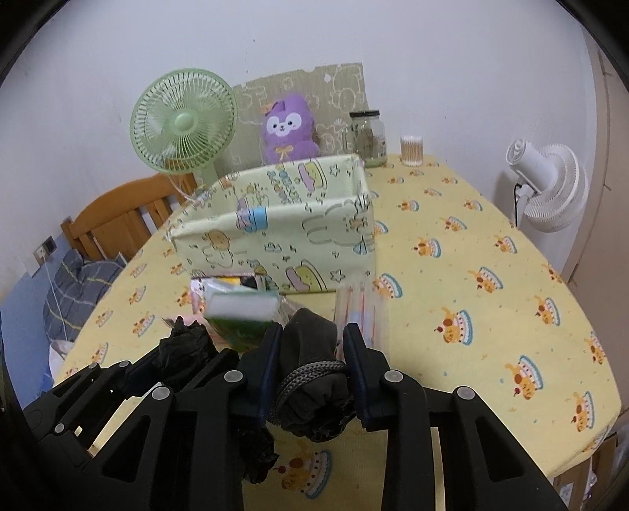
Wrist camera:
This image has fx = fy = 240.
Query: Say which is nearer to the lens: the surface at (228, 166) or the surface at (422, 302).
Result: The surface at (422, 302)
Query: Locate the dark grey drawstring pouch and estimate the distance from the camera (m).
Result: (310, 394), 0.085 meters
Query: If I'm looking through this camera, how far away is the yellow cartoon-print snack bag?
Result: No yellow cartoon-print snack bag visible
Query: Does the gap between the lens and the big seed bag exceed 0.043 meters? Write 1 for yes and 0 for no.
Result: Not in the image
